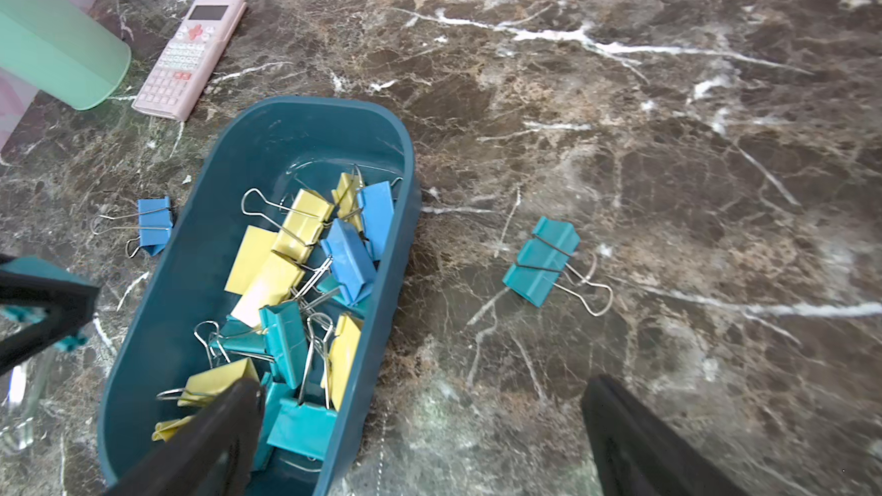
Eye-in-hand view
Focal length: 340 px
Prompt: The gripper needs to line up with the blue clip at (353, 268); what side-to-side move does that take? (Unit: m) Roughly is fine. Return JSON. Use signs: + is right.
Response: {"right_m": -0.04}

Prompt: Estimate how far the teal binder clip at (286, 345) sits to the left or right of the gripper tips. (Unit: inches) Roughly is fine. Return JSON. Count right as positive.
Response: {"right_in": -4}

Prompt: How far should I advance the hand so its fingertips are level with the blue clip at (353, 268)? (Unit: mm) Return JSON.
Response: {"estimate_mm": 118}

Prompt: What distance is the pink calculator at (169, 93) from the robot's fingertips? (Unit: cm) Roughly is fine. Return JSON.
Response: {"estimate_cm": 43}

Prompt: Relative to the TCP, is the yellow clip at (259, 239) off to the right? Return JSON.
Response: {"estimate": false}

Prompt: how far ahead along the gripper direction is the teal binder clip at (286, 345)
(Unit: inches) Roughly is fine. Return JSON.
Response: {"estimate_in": 4}

